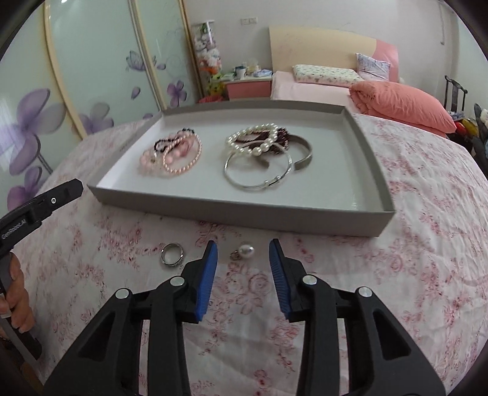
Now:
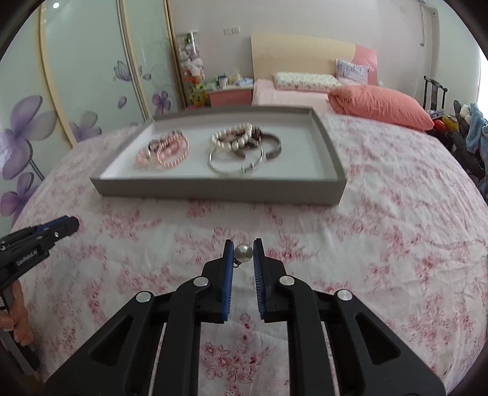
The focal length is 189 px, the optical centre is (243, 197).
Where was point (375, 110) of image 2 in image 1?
[399, 108]
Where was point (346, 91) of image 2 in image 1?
[369, 87]
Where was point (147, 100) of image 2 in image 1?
[162, 90]
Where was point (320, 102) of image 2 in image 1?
[342, 97]
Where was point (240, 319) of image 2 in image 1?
[255, 375]
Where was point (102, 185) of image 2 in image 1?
[100, 193]
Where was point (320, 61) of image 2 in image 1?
[340, 54]
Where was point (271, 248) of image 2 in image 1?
hidden
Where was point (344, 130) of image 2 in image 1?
[378, 135]
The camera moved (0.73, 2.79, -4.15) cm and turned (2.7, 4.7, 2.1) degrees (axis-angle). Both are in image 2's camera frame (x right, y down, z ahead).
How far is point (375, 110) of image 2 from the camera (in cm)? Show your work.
Match in image 1: (399, 108)
Lens distortion: too large to triangulate
Estimated depth ≈ 79.3 cm
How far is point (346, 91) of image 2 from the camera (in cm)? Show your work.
Match in image 1: (369, 87)
Lens distortion: too large to triangulate
Estimated depth ≈ 90.7 cm
